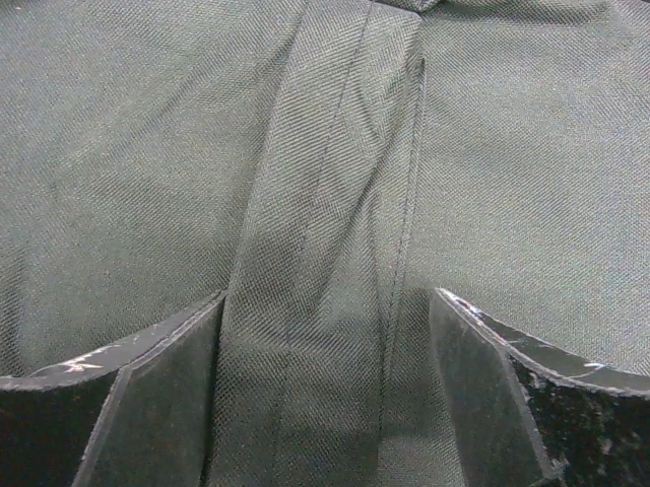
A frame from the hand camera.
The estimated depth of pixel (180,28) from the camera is 152 millimeters.
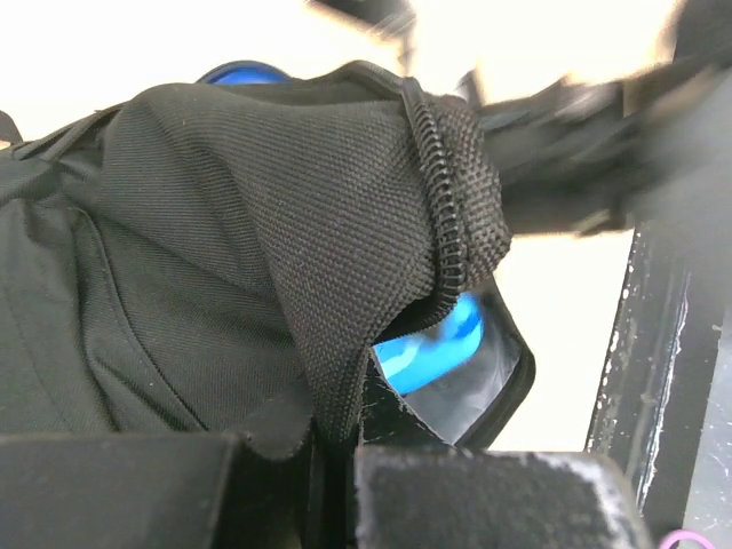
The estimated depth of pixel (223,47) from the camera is 331 millimeters.
